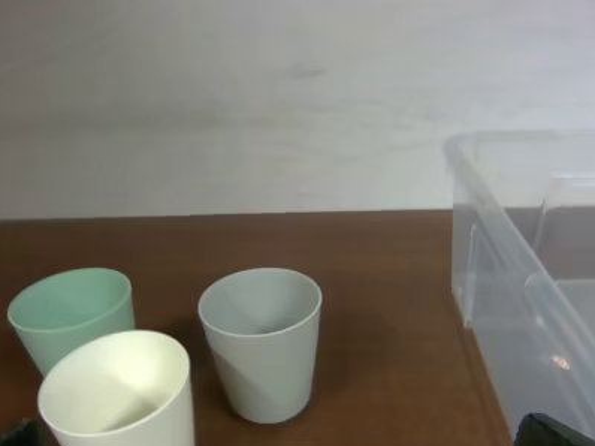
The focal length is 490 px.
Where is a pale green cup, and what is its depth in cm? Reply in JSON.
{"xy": [71, 307], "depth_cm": 35.6}
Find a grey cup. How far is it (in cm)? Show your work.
Position in the image: (260, 306)
Edge pixels: (260, 268), (260, 422)
Span in pixels = 422 - 268 = 154 px
Actual span ≈ 10.2 cm
Depth = focal length * actual span / span in pixels = 490 * 10.2 / 154 = 32.5 cm
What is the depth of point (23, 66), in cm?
57.1
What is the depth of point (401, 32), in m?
0.52
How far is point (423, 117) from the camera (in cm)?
55.8
